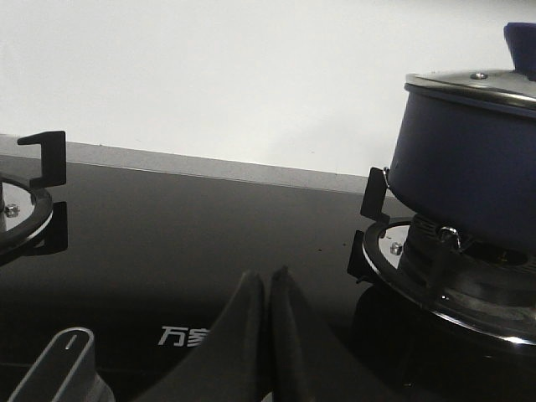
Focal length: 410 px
Operator: What is the distance that the fingertips are from the lid knob at pixel (x=520, y=33) in centimeters? Tell me briefly.
Robot: Looks like 26.5 centimeters.
